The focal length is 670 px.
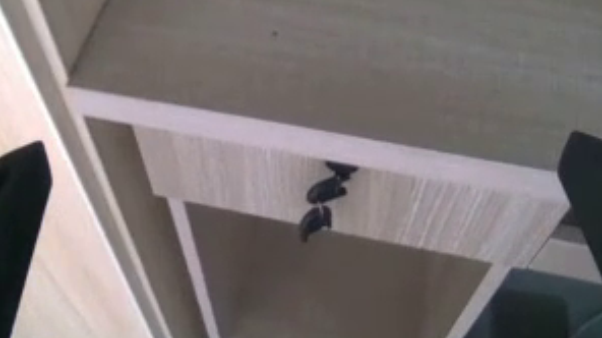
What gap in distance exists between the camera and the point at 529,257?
513 mm

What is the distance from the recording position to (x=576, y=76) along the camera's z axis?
0.433 m

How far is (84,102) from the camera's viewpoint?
423 mm

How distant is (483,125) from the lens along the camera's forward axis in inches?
16.08

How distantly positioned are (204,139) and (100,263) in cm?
23.6

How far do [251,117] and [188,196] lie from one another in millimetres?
155

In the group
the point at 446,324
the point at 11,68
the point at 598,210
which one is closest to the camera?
the point at 598,210

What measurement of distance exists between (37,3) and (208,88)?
0.367 ft

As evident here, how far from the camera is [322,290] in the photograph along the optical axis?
0.989m

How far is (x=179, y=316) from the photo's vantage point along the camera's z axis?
2.758ft

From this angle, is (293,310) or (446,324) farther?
(293,310)

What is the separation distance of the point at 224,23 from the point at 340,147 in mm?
119

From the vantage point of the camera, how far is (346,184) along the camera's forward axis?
18.36 inches

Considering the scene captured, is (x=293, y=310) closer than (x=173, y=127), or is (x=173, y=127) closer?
(x=173, y=127)

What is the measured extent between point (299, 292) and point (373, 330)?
11.8 centimetres

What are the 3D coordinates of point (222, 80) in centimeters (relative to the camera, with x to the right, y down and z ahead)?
(-5.1, -5.5, 41.8)

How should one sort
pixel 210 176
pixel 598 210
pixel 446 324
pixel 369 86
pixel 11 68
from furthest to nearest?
pixel 446 324
pixel 210 176
pixel 369 86
pixel 11 68
pixel 598 210

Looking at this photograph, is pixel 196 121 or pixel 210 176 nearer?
pixel 196 121

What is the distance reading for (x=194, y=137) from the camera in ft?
1.497

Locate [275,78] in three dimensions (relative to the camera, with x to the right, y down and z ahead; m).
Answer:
(-0.017, -0.056, 0.421)

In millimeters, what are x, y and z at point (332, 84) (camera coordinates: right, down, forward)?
(18, -52, 421)

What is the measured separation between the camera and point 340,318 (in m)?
0.969

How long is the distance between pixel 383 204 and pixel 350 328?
1.711 ft
